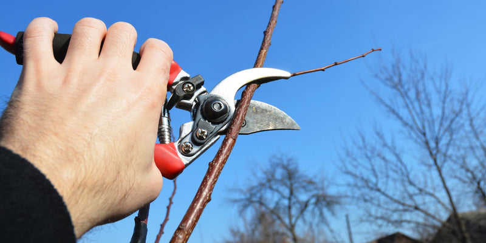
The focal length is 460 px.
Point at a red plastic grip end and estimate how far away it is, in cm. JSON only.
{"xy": [168, 160], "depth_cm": 28.6}
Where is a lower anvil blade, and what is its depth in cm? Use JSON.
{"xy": [266, 119], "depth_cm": 34.8}
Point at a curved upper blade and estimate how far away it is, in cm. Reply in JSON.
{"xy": [245, 79], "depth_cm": 33.6}
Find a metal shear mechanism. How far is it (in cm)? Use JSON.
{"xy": [212, 116], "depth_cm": 32.6}
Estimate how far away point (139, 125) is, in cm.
23.2
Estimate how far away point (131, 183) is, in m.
0.227
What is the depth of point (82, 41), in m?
0.241
